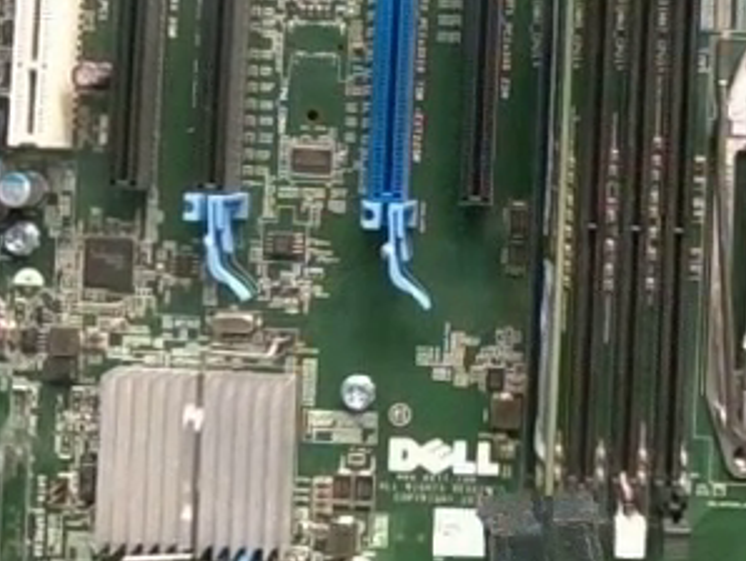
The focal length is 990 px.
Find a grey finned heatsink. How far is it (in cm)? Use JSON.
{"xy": [196, 447], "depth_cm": 23.2}
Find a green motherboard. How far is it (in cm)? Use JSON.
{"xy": [479, 391], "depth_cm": 23.9}
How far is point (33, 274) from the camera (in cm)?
23.8
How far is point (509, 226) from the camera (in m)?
0.240
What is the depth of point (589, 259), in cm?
23.7
